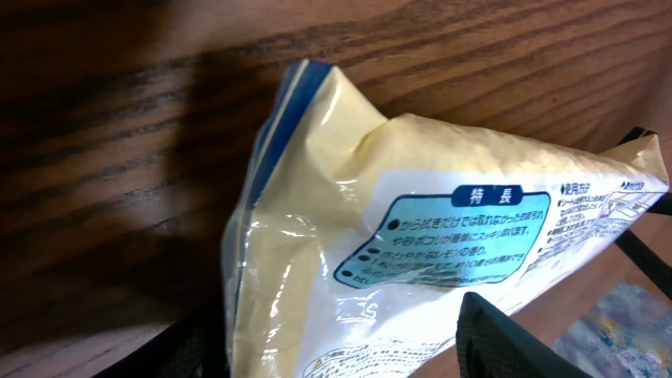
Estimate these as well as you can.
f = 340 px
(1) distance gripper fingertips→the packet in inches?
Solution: My estimate: 1.6 inches.
